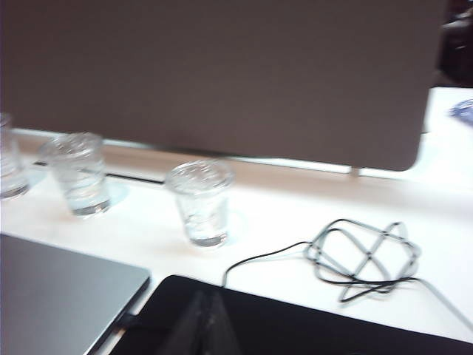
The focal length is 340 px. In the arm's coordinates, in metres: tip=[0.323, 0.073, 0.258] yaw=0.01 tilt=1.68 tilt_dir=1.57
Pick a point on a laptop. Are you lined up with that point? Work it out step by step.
Laptop: at (64, 297)
Where the gripper would land if it went straight down: below the image
Offset right in the image ≈ -0.206 m
Offset up in the image ≈ 0.220 m
Image right, in the arm's axes = (cos(yaw), sin(yaw)) = (cos(0.01), sin(0.01)) = (1.000, 0.010)
Image up, in the arm's axes = (-sin(yaw), cos(yaw)) = (-0.010, 1.000)
Move = offset right × image right + offset up × image up = -0.206 × (1.000, 0.010) + 0.220 × (-0.010, 1.000) = (-0.208, 0.218) m
Target = tip + move = (0.323, 0.073) + (-0.208, 0.218) = (0.115, 0.291) m
Length of the move = √((-0.208)² + 0.218²) = 0.301 m
Lined up (within 0.02 m)? 0.301 ≥ 0.02, so no
